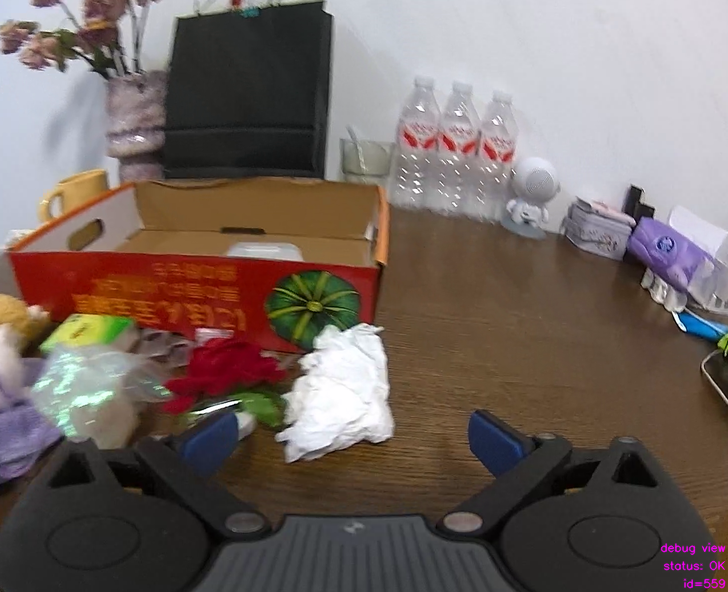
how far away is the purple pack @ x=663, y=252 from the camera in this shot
Approx. 40.2 centimetres

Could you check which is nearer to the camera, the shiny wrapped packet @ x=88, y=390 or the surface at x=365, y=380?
The shiny wrapped packet @ x=88, y=390

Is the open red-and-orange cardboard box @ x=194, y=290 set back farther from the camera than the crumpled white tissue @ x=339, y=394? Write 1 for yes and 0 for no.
1

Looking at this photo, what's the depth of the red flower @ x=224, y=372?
Approx. 16.7 centimetres

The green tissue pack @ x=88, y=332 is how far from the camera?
Approx. 21.2 centimetres

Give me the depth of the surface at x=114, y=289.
Approx. 22.6 centimetres

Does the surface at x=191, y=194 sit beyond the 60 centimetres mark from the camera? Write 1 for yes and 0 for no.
0

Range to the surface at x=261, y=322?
Approx. 23.7 centimetres

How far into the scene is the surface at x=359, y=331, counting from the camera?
Approx. 21.4 centimetres

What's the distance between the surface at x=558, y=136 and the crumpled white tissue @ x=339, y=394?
Approx. 61.1 centimetres

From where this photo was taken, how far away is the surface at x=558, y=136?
Approx. 55.0 centimetres

